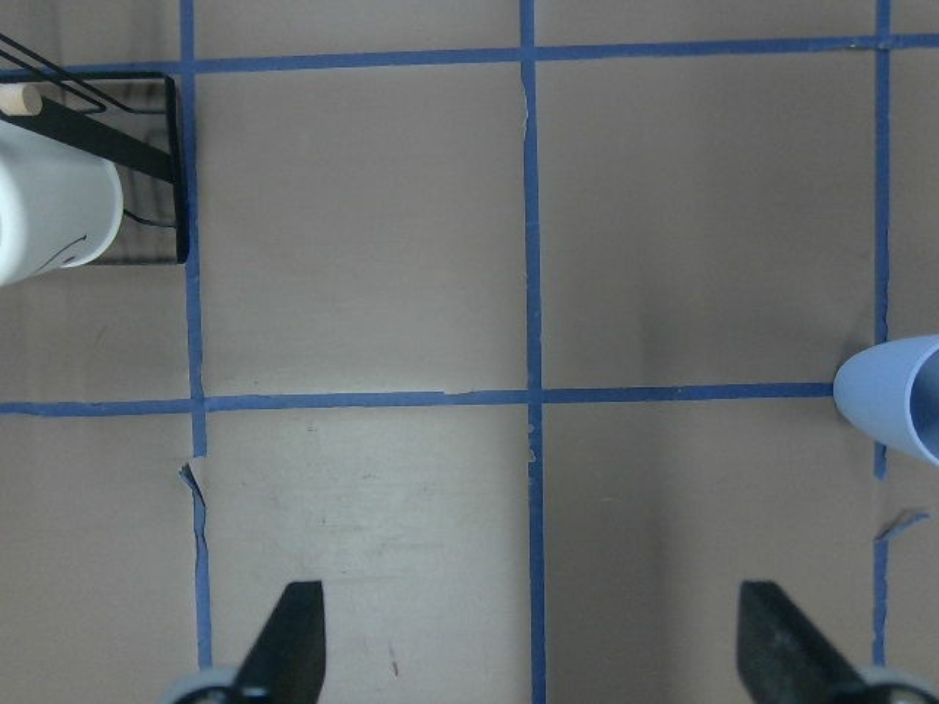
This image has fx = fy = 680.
The forward distance from the fingertips along the gripper's pointing direction to the light blue plastic cup is 23 centimeters.
The off-center distance of the light blue plastic cup from the gripper centerline is 22 centimeters to the right.
